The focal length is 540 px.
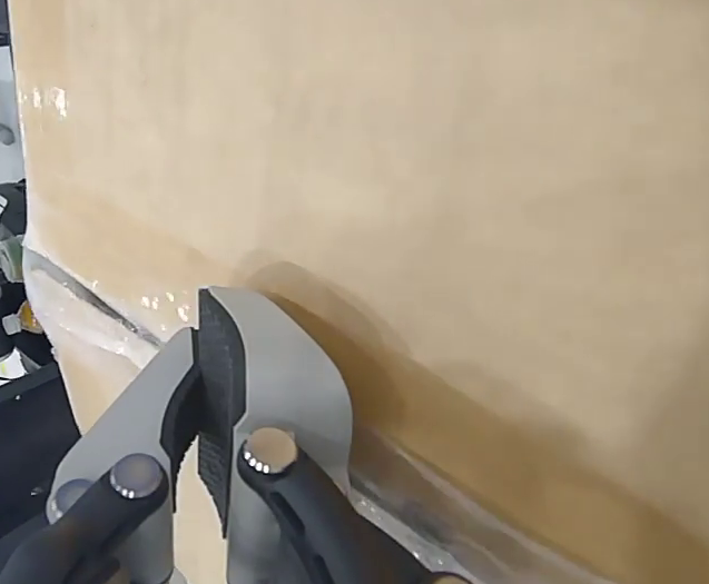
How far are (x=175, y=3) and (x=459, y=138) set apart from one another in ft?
0.215

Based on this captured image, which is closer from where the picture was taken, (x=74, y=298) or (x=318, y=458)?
(x=318, y=458)

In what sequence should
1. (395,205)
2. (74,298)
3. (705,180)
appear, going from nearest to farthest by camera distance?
(705,180)
(395,205)
(74,298)

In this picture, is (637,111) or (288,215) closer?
(637,111)

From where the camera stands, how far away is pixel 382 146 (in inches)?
3.66

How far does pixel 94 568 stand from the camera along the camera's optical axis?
0.066 meters

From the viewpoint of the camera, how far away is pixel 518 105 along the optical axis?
79 mm

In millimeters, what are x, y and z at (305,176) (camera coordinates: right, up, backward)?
(-9, 20, -97)

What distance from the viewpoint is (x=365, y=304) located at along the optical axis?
0.099 metres

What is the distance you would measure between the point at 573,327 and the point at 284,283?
0.051 metres

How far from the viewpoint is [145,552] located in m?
0.075

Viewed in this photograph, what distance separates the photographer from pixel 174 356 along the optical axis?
0.346ft

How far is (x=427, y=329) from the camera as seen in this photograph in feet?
0.322

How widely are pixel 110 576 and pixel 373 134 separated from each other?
0.079 meters

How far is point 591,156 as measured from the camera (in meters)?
0.076

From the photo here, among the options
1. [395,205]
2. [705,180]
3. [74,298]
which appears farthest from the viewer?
[74,298]

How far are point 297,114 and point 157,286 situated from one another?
62 millimetres

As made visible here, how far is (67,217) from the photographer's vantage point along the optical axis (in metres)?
0.150

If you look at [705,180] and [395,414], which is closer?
[705,180]

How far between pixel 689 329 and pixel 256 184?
0.070m

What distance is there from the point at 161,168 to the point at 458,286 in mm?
71

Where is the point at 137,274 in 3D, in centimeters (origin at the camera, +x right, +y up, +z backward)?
(-5.8, 0.4, -13.7)

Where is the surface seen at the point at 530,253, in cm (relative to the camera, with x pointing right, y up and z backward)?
(2.4, 0.5, -8.5)
